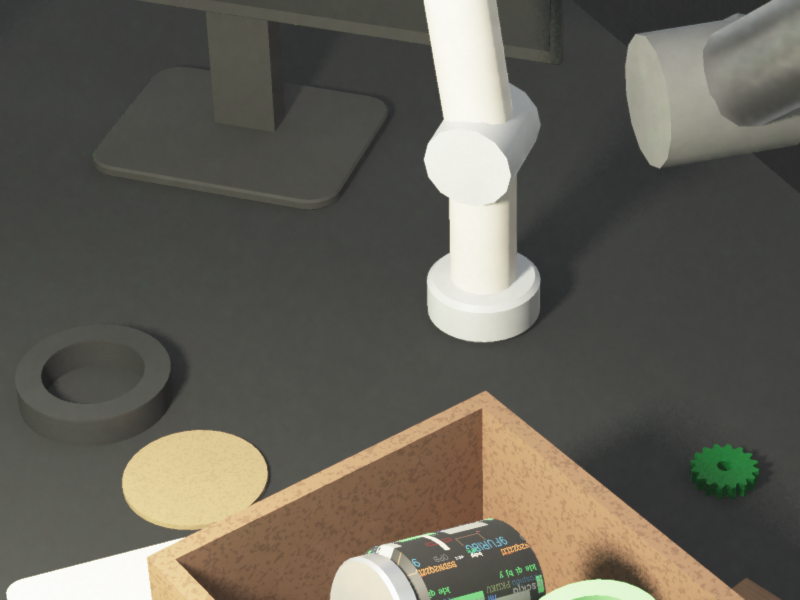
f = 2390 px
the monitor seen at (272, 118) depth estimate	2.0 meters
distance from the monitor seen at (272, 118) to the gear seen at (724, 471)	0.6 meters
distance from camera to the coaster seen at (194, 479)	1.7 meters
deeper object, the spot at pixel (259, 160) vs the gear seen at (724, 471)	The spot at pixel (259, 160)
the spot at pixel (521, 84) distance from lens	2.1 meters
the coaster seen at (194, 479) ↔ the spot at pixel (325, 413) distance	0.1 meters
